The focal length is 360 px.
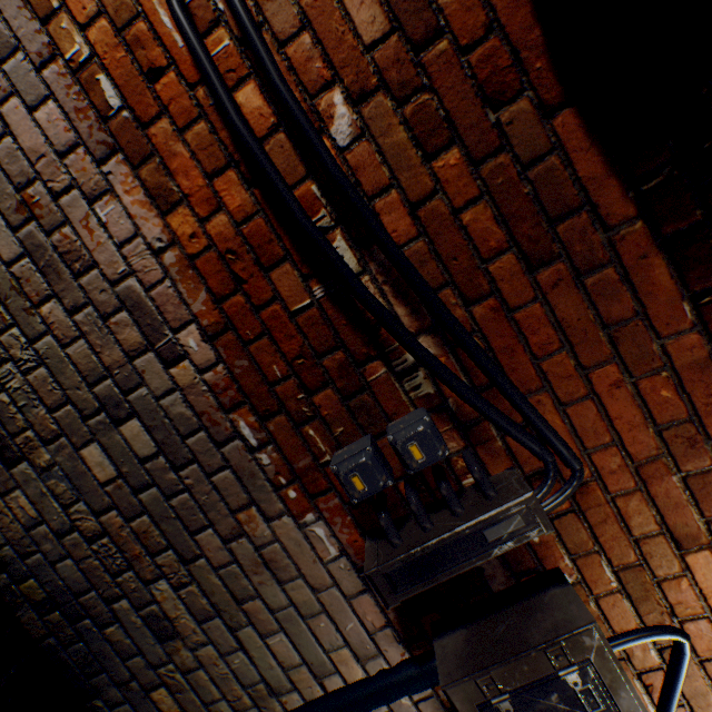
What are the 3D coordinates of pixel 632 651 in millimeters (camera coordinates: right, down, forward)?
(900, 962, 1159)

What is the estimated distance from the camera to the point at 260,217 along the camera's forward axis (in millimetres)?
1066

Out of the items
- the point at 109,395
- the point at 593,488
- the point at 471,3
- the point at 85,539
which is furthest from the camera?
the point at 85,539

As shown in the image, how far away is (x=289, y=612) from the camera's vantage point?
1.29 meters

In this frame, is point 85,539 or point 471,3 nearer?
point 471,3

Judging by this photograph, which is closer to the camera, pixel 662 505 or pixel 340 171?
pixel 340 171

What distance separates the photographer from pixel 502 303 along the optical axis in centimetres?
100

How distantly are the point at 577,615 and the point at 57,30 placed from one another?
2.23 metres

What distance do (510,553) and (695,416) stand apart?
2.18ft

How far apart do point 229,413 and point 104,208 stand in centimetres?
75

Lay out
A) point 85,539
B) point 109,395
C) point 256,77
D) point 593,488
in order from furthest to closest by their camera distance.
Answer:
point 85,539, point 109,395, point 593,488, point 256,77

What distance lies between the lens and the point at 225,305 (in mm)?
1128

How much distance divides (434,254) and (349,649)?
1.41m

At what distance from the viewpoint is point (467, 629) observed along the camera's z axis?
43.8 inches

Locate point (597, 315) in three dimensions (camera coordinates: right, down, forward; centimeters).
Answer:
(65, -11, 95)

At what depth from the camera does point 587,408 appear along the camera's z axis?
102 cm

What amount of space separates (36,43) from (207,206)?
0.68 meters

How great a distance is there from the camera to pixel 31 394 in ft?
4.07

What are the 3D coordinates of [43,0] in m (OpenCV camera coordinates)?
(-0.90, -1.03, 1.03)

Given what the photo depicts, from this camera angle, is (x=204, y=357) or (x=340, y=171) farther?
(x=204, y=357)

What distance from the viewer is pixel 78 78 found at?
1.06 m

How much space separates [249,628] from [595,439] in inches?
53.6

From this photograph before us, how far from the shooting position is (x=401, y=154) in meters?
0.97
